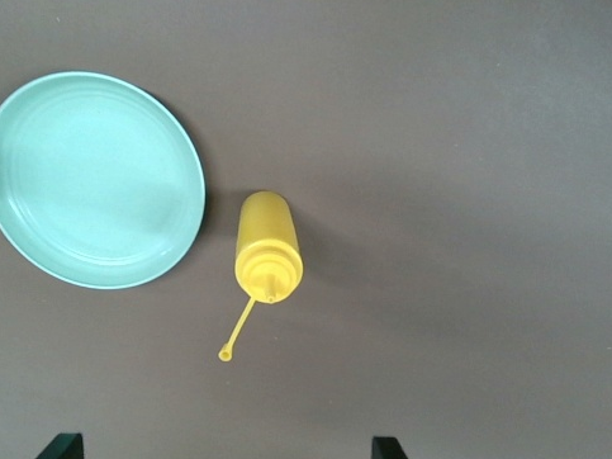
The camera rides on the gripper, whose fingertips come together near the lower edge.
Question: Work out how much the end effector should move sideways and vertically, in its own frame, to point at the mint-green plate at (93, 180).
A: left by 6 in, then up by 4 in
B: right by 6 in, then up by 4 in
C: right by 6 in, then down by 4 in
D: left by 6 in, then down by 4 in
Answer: A: left by 6 in, then up by 4 in

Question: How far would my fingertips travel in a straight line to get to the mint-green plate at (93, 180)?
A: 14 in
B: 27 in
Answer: A: 14 in

